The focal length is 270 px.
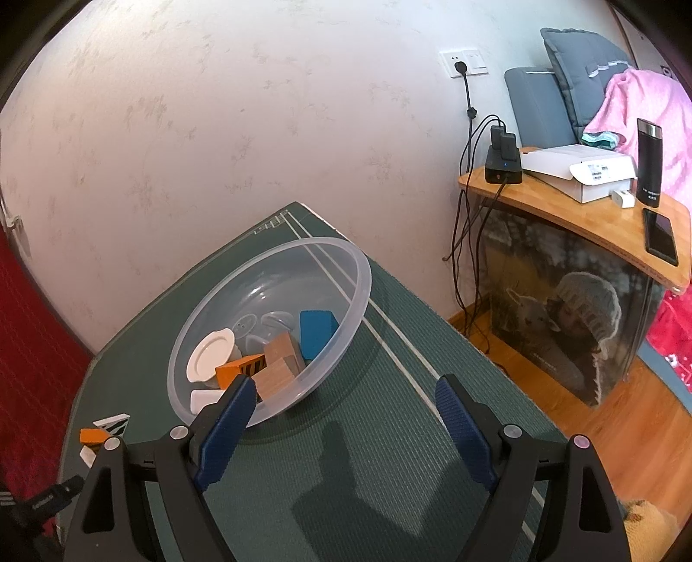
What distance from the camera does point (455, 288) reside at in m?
0.832

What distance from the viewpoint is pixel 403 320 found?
0.199m

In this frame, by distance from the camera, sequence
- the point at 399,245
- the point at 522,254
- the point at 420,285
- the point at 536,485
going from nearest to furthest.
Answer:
the point at 536,485 → the point at 522,254 → the point at 399,245 → the point at 420,285

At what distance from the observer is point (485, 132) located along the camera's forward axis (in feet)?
1.926

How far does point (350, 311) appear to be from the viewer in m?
0.175

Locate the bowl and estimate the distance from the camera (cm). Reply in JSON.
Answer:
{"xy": [346, 260], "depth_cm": 25.3}

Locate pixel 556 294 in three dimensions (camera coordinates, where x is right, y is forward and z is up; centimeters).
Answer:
(50.6, 50.2, 2.2)

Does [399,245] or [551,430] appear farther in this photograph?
[399,245]

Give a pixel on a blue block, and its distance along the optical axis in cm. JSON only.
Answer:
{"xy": [318, 327], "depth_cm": 19.8}

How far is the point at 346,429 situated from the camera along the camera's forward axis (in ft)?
0.501

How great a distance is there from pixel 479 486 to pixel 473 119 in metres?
0.820

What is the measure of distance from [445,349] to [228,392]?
0.438ft

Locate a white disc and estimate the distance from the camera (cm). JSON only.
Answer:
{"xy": [212, 355], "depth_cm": 22.7}

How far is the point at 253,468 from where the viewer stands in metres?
0.151

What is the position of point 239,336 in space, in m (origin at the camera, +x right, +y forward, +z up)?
(-0.114, 0.263, -0.035)

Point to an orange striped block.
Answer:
[240,368]

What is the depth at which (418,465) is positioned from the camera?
0.120 metres

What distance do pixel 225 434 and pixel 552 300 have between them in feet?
2.339

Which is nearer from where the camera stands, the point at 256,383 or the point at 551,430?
the point at 551,430

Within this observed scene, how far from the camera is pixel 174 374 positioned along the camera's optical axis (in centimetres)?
21.2

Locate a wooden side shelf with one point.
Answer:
(575,216)

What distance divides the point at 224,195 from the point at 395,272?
0.490 m
